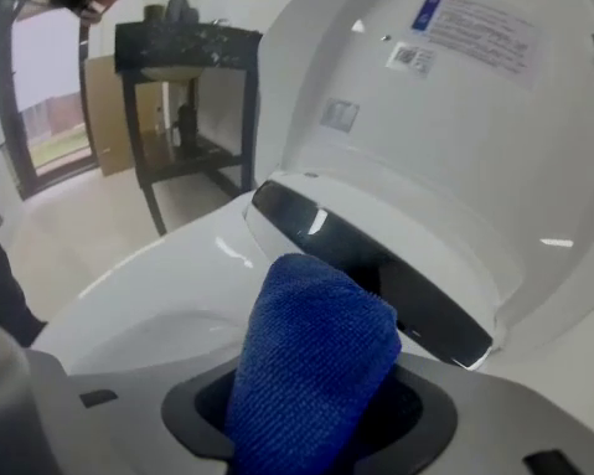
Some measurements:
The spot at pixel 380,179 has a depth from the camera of nine inches.
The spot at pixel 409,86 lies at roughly six inches from the camera.
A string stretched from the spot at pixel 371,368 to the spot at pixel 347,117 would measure eleven inches.
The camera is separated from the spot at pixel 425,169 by seven inches.
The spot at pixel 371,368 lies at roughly two inches from the camera.
